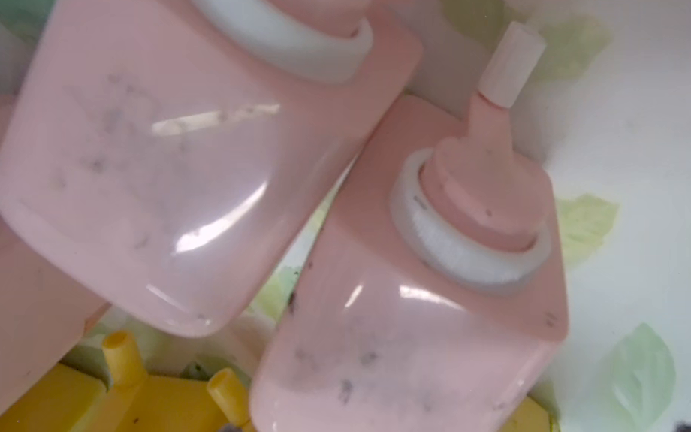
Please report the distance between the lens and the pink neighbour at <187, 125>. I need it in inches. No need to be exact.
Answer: 4 in
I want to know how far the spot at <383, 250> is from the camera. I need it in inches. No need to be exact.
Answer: 4 in
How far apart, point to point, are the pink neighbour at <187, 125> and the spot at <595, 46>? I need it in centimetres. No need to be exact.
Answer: 11 cm
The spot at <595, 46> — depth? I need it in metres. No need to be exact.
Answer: 0.13 m
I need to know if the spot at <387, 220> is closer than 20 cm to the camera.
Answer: yes
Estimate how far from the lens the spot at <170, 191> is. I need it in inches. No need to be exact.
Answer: 4 in
